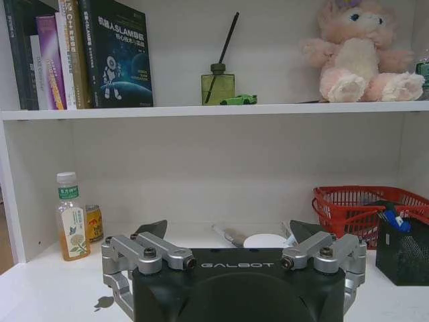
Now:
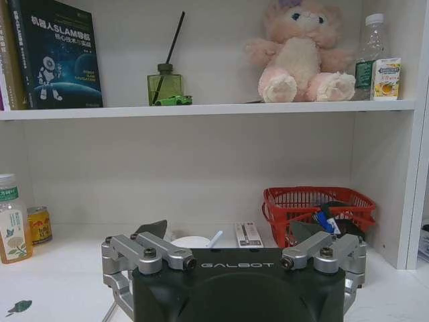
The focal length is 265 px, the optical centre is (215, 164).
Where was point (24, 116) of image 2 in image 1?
[94, 115]
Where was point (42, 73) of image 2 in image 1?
[106, 72]
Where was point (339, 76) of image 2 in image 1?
[408, 76]
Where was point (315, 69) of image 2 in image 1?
[375, 69]
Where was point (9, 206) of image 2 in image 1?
[71, 205]
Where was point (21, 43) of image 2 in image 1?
[89, 43]
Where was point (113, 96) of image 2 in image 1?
[163, 95]
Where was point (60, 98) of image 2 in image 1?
[120, 97]
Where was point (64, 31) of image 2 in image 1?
[122, 31]
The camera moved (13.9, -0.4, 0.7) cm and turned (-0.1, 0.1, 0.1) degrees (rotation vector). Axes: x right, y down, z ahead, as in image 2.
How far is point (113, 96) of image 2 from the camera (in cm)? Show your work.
Match in image 1: (163, 95)
Lens distortion: small
Without the rotation = (163, 95) rotated by (0.1, -0.1, -0.1) degrees = (162, 95)
Disparity in x = 162 - 113 = 49 px
Pixels from centre = 162 - 215 = -53 px
Depth = (focal length × move right - pixels from centre × move ahead) / disparity = (265 × 13.9 - (-53) × 0.7) / 49 = (3683.5 - (-37.1)) / 49 = 3720.6 / 49 = 75.9 cm
